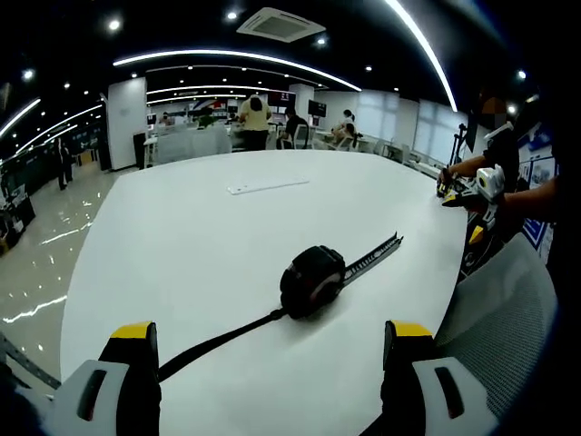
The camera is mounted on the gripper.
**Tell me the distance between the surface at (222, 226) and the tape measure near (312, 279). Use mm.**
The distance is about 264 millimetres.

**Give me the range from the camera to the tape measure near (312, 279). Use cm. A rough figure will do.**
It's about 20 centimetres away.

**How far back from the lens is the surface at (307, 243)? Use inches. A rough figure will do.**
15 inches or so.

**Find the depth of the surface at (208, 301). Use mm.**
Around 245 millimetres.

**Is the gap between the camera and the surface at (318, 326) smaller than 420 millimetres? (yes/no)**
yes

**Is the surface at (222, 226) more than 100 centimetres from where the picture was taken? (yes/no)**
no

